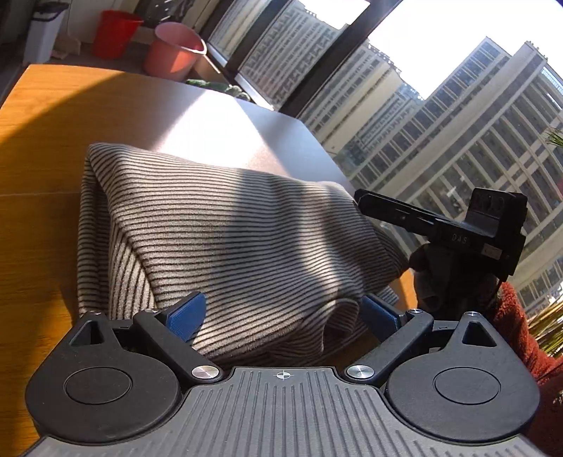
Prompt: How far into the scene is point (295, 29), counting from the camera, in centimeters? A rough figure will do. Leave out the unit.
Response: 122

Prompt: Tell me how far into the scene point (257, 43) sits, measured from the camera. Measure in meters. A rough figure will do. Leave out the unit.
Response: 1.41

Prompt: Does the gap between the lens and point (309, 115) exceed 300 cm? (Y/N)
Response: N.

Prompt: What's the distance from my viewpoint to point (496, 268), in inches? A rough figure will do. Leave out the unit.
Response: 8

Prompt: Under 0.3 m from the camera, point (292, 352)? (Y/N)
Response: Y.

